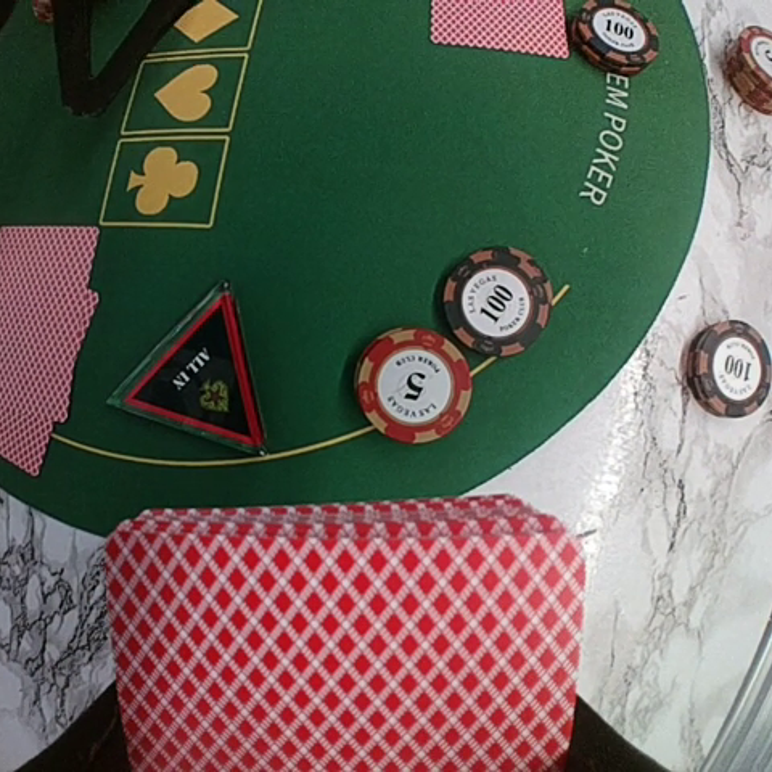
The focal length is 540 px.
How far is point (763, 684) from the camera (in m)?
0.180
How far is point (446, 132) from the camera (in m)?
0.201
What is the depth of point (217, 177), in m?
0.213
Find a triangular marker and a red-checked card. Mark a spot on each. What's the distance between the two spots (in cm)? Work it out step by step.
Triangular marker: at (190, 385), depth ~ 20.8 cm
Red-checked card: at (344, 636), depth ~ 6.1 cm
Gap across the image ~ 6.6 cm
Depth gap = 20.8 - 6.1 = 14.7 cm
Distance = sqrt(gap across the image**2 + depth gap**2) = sqrt(6.6**2 + 14.7**2) = 16.1 cm
